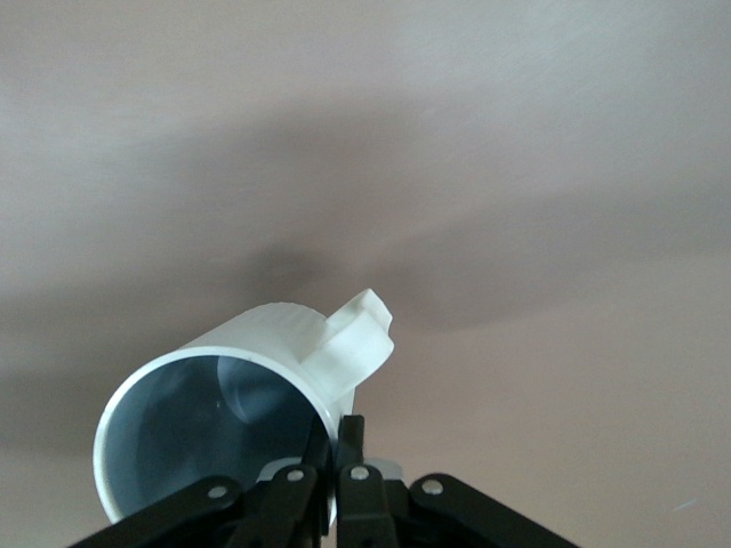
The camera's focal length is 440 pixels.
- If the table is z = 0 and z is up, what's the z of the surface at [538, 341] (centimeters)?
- 0.0 cm.
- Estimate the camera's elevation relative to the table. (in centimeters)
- 29.9 cm.
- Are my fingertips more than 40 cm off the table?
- No.
